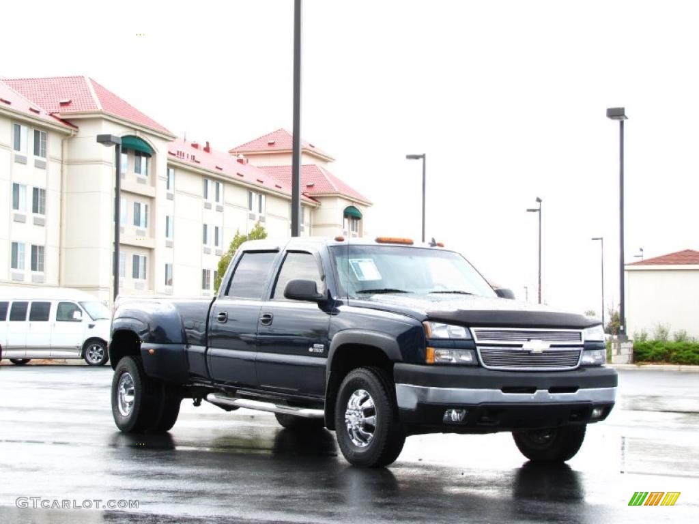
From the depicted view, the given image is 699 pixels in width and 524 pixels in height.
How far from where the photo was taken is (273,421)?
1468 centimetres

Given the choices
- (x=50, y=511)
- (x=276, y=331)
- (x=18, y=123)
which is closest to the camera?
(x=50, y=511)

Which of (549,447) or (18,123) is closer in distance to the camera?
(549,447)

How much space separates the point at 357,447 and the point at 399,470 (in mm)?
429

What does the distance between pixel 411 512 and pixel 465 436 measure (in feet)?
18.7

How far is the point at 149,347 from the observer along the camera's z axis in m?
12.3

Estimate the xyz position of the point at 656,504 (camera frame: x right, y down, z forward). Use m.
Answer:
(2.23, 1.77, 8.08)

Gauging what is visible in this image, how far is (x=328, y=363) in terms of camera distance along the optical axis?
33.2 feet

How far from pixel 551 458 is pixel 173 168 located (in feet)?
218

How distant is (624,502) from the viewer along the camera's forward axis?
26.8 feet

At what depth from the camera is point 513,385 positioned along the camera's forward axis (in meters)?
9.20

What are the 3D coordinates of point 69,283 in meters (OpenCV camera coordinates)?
(-16.44, 1.26, 65.25)

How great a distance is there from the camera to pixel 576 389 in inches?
376

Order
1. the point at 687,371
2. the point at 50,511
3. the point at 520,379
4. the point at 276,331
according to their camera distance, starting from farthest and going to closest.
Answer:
the point at 687,371, the point at 276,331, the point at 520,379, the point at 50,511

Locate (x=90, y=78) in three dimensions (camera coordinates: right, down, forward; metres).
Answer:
(-16.08, -11.38, 68.88)

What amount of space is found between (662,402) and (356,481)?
1135 centimetres

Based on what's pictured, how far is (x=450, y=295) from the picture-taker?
35.0ft

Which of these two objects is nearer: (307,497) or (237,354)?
(307,497)

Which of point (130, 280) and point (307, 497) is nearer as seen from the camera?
point (307, 497)

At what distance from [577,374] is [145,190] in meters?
62.0

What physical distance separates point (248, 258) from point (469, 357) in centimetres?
361

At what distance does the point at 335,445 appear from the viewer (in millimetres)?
11867

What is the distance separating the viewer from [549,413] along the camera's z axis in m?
9.36
